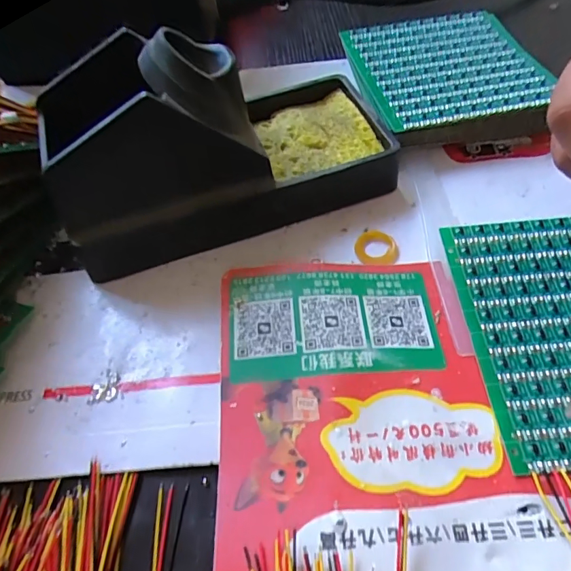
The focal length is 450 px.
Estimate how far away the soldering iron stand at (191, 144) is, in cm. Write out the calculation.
Edge pixels: (43, 178), (349, 82)
True size ≈ 14.2 cm
Size in the image = √((349 − 43)² + (178 − 82)²) = 321 px
Depth = focal length × true size ÷ size in the image = 450 × 14.2 ÷ 321 = 19.9 cm
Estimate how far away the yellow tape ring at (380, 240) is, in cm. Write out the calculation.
Edge pixels: (354, 247), (398, 247)
True size ≈ 2.0 cm
Size in the image = 398 − 354 = 44 px
Depth = focal length × true size ÷ size in the image = 450 × 2.0 ÷ 44 = 20.5 cm
